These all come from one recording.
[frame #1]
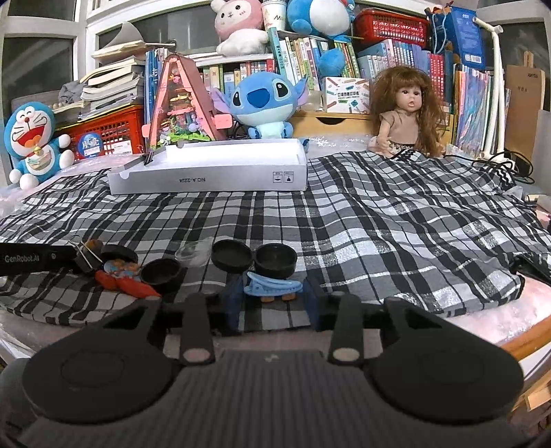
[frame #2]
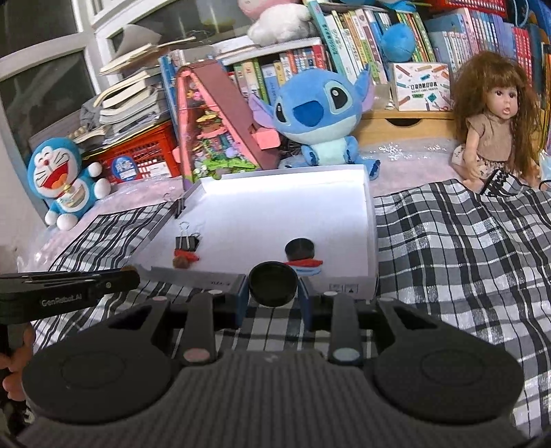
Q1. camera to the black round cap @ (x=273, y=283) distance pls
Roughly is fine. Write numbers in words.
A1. fifteen centimetres

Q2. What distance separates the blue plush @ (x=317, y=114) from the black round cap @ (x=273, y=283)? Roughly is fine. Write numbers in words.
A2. twenty-eight centimetres

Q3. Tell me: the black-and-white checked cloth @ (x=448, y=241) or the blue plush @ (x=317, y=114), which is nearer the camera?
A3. the black-and-white checked cloth

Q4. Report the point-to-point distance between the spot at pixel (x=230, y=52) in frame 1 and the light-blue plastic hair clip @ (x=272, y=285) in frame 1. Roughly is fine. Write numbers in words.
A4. sixty-six centimetres

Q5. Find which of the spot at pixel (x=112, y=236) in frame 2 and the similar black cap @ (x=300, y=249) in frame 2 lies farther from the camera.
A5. the spot at pixel (x=112, y=236) in frame 2

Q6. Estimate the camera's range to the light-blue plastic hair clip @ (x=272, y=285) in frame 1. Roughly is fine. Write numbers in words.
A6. fifteen centimetres

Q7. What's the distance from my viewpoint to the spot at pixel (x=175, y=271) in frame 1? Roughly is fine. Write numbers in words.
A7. eighteen centimetres

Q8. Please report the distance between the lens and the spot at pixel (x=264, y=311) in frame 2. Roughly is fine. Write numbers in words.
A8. twenty-four centimetres

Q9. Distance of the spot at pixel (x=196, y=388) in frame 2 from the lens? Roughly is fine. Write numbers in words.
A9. four centimetres

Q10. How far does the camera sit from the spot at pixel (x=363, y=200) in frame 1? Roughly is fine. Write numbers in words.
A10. thirty-one centimetres

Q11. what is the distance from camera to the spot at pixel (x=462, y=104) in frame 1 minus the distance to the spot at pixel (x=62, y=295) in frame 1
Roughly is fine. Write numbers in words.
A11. thirty-seven centimetres

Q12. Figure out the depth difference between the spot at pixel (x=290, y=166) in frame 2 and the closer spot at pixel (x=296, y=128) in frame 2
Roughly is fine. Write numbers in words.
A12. eleven centimetres

